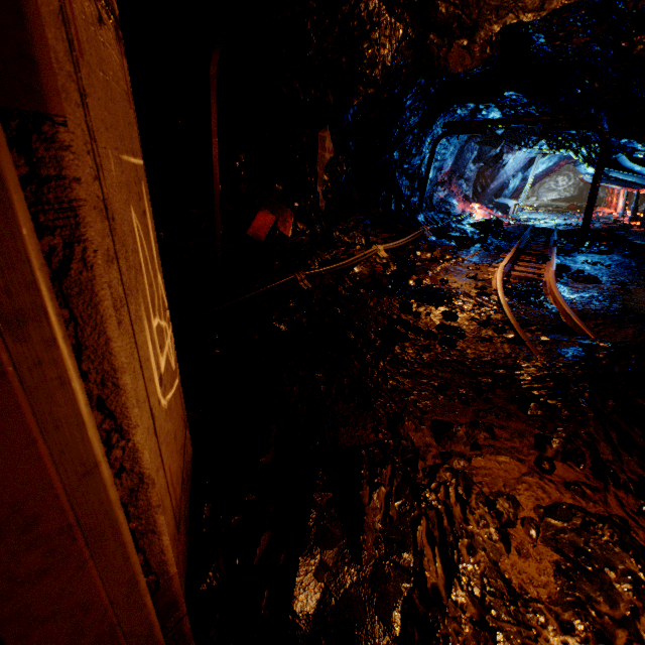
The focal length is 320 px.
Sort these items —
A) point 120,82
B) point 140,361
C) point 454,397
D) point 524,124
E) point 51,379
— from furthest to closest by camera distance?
point 524,124 > point 454,397 > point 120,82 > point 140,361 > point 51,379

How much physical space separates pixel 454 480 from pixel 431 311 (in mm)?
3037

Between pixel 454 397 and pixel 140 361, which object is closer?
pixel 140 361

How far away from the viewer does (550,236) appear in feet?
39.8

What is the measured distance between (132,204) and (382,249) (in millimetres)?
6757

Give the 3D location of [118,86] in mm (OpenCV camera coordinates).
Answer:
(-780, -903, 1232)

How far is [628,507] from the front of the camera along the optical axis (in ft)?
6.40

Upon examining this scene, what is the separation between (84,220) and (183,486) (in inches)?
64.5

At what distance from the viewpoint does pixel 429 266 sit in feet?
23.8

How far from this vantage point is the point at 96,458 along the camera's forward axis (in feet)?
2.44

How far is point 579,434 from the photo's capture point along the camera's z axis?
2.41 m

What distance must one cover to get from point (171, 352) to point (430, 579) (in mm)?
1766

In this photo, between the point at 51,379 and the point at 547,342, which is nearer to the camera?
the point at 51,379

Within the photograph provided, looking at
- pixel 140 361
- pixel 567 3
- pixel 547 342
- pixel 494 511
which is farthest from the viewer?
pixel 567 3

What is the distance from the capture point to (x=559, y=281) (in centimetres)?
639

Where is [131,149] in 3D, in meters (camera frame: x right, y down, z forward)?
(-0.80, -0.72, 1.35)

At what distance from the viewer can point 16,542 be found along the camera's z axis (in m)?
0.65

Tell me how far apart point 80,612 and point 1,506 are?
425 millimetres

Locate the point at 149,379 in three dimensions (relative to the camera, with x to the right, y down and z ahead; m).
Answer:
(-0.67, 0.22, 1.25)

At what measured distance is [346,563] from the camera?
1.57m

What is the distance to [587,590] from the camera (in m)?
1.50

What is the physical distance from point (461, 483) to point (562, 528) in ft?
1.78

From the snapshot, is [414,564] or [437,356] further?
[437,356]
